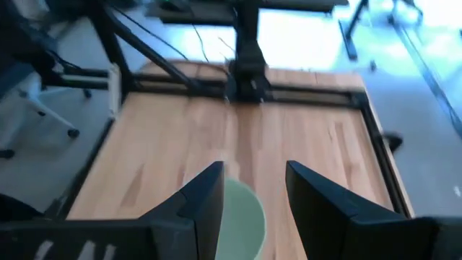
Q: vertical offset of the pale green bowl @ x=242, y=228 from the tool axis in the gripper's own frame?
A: down 0.222 metres
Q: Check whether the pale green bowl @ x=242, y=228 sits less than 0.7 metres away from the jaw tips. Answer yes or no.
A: yes
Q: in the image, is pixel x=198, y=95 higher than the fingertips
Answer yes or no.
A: yes
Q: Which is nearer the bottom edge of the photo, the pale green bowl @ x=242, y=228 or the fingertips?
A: the pale green bowl @ x=242, y=228
